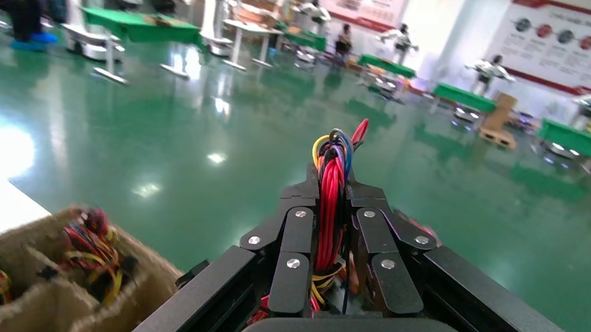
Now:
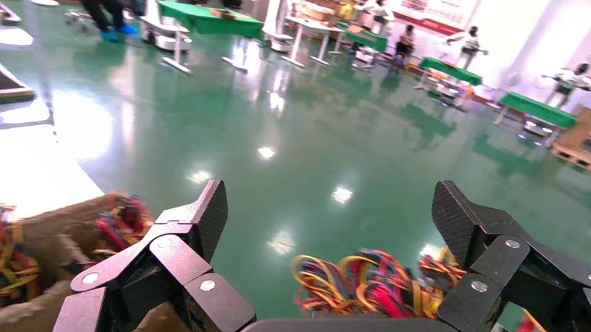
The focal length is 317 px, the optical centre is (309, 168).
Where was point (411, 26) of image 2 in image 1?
[348, 25]
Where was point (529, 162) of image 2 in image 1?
[462, 146]
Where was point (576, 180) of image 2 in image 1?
[501, 158]
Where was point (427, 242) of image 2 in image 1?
hidden
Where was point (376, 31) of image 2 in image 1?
[315, 31]
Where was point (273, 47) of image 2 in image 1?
[214, 51]
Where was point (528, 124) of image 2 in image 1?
[458, 111]
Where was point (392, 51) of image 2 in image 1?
[332, 50]
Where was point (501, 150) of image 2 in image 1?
[437, 136]
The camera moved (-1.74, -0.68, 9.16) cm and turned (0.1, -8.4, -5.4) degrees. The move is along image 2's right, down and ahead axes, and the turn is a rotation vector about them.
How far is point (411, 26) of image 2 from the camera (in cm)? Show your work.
In image 1: (348, 25)
Lens distortion: small
With the camera's turn undone = (348, 25) rotated by (-0.1, 8.4, 5.4) degrees = (410, 28)
Parallax in y = 28 - 26 = 2 px, too small to triangulate
Depth ≈ 617.9 cm
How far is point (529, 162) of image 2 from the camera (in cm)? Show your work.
In image 1: (462, 146)
Lens distortion: small
With the camera's turn undone = (462, 146) rotated by (-0.1, 8.4, 5.4) degrees = (526, 163)
Parallax in x = 526 - 529 = -3 px, too small to triangulate
Depth ≈ 373.5 cm
